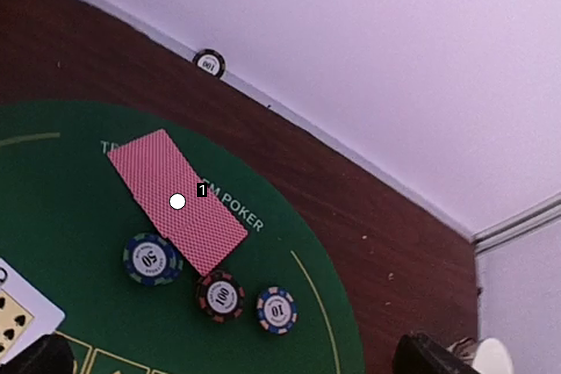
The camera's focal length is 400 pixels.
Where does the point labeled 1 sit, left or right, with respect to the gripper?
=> left
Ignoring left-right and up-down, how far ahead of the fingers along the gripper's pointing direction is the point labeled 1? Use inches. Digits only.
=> 8.9
